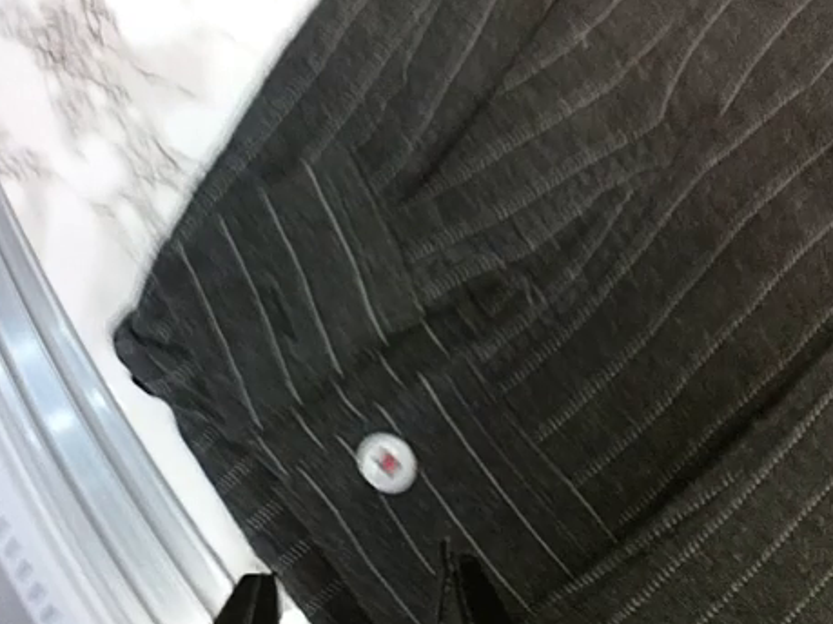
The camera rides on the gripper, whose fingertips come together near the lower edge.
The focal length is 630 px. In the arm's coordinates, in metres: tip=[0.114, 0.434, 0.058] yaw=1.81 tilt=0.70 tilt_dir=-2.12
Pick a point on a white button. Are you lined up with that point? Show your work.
White button: at (389, 465)
Spot straight below the gripper: (410, 544)
Error right in the image ≈ -0.005 m
Error up in the image ≈ 0.016 m
Image right, in the arm's axes = (cos(yaw), sin(yaw)) = (cos(1.81), sin(1.81)) = (-0.237, 0.972)
Image up, in the arm's axes = (-sin(yaw), cos(yaw)) = (-0.972, -0.237)
Move = error right * image right + error up * image up = -0.005 * (-0.237, 0.972) + 0.016 * (-0.972, -0.237) = (-0.014, -0.009) m
Target = tip + move = (0.114, 0.434) + (-0.014, -0.009) = (0.100, 0.425) m
Length of the move = sqrt((-0.014)^2 + (-0.009)^2) = 0.017 m
Lined up (within 0.02 m)? 0.017 < 0.02, so yes
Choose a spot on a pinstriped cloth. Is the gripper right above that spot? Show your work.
Pinstriped cloth: at (561, 211)
Spot straight below the gripper: (410, 544)
Error right in the image ≈ 0.028 m
Error up in the image ≈ 0.064 m
Image right, in the arm's axes = (cos(yaw), sin(yaw)) = (cos(1.81), sin(1.81)) = (-0.237, 0.972)
Image up, in the arm's axes = (-sin(yaw), cos(yaw)) = (-0.972, -0.237)
Move = error right * image right + error up * image up = 0.028 * (-0.237, 0.972) + 0.064 * (-0.972, -0.237) = (-0.069, 0.012) m
Target = tip + move = (0.114, 0.434) + (-0.069, 0.012) = (0.045, 0.446) m
Length of the move = sqrt((-0.069)^2 + 0.012^2) = 0.070 m
Lined up (within 0.02 m)? 0.070 >= 0.02, so no
